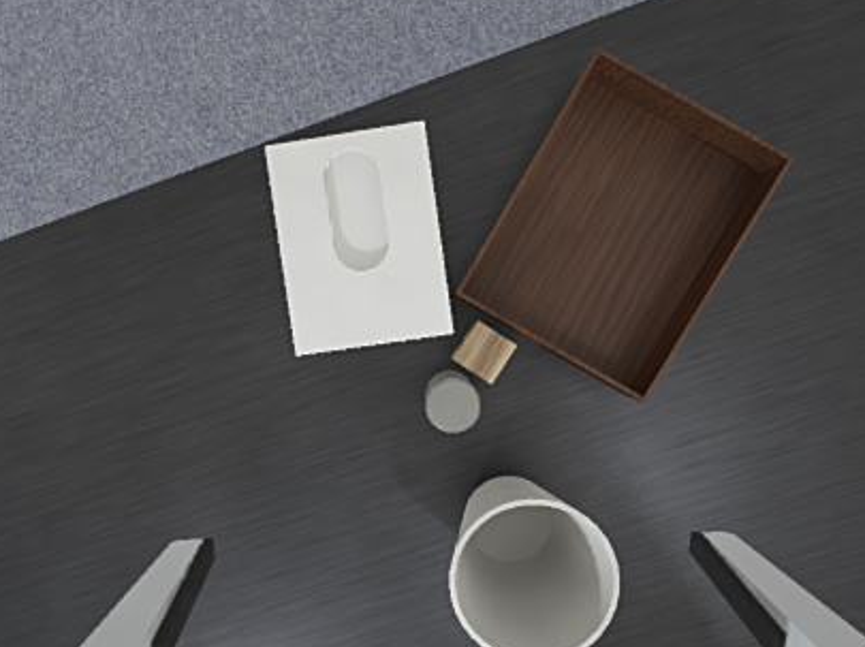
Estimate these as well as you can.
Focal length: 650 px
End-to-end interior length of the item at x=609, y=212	172 mm
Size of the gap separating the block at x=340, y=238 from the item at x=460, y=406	27 mm
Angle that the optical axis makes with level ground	90°
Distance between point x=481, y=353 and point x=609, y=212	135 mm
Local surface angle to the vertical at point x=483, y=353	90°
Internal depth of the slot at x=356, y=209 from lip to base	6 mm
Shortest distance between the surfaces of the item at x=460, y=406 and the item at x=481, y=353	6 mm
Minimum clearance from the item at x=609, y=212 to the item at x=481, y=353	7 mm
